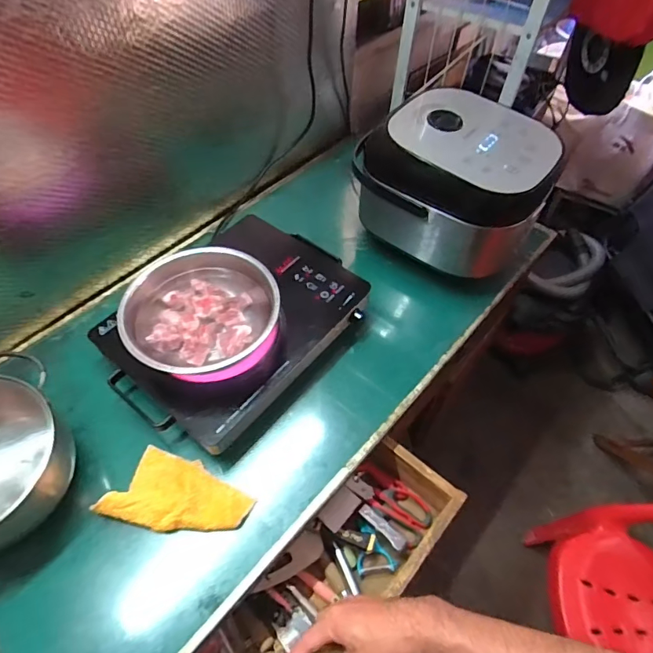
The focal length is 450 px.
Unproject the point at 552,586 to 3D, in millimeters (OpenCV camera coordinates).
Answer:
(589, 676, 1163)

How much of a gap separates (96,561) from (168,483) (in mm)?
127

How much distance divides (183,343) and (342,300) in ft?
0.927

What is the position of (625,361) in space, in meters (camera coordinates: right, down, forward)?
(1.270, 0.149, 1.903)

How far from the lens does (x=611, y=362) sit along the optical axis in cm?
194.4

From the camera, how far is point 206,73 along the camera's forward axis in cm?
84.0

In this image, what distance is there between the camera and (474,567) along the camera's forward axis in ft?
4.538

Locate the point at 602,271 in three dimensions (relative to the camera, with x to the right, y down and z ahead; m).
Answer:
(1.178, -0.236, 1.910)

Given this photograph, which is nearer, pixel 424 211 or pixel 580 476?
pixel 424 211

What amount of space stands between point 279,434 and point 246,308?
0.712 ft

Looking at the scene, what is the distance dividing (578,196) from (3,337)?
2184mm

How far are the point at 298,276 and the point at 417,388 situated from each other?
298 millimetres

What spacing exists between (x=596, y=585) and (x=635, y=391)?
115.0 cm

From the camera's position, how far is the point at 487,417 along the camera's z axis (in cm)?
179.5

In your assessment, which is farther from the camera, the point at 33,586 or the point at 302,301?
the point at 302,301

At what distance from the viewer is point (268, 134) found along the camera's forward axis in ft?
3.455

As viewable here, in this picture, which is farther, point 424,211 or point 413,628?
point 424,211

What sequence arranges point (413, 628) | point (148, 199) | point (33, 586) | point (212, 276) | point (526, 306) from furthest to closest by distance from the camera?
point (526, 306), point (148, 199), point (212, 276), point (33, 586), point (413, 628)

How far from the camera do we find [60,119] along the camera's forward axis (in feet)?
2.229

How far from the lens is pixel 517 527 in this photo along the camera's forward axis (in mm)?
1438

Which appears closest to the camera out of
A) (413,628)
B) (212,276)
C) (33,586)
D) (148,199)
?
(413,628)

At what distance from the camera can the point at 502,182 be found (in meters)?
0.734

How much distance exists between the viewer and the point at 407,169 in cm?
80.5
